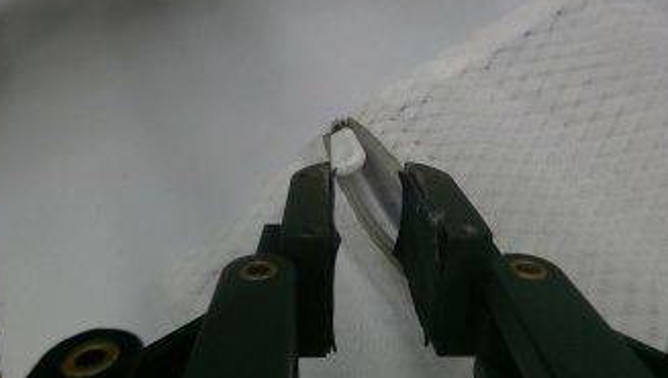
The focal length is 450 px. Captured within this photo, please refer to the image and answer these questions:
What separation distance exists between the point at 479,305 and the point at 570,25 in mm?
123

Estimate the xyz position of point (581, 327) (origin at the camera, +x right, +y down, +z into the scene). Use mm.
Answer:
(33, 18, 58)

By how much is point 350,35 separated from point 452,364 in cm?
12.5

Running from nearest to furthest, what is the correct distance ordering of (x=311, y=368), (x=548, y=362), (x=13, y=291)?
(x=548, y=362) → (x=311, y=368) → (x=13, y=291)

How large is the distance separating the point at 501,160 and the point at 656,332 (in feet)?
0.198

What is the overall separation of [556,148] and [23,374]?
19.3cm

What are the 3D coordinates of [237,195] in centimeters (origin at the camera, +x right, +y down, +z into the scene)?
(-3.4, 0.2, 16.1)

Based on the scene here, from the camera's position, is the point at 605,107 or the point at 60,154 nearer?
the point at 605,107

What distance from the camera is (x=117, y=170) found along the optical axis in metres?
0.181

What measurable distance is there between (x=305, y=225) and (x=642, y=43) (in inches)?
5.30

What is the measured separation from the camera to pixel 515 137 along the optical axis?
14.0 cm

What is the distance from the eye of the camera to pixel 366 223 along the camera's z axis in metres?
0.129

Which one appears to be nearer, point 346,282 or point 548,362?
point 548,362

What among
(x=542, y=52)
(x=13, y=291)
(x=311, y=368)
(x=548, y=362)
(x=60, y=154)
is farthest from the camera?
(x=60, y=154)

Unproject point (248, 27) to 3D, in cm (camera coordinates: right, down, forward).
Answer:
(-3.7, -7.0, 19.2)

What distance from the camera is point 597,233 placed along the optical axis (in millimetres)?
122

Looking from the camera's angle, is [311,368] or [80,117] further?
[80,117]

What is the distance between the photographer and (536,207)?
0.422 feet

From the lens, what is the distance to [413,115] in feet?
0.502

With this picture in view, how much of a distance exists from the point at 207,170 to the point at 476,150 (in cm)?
9.7

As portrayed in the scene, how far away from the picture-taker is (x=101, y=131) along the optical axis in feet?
0.628

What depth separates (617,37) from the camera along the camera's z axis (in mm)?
145

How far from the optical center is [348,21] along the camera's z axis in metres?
0.180
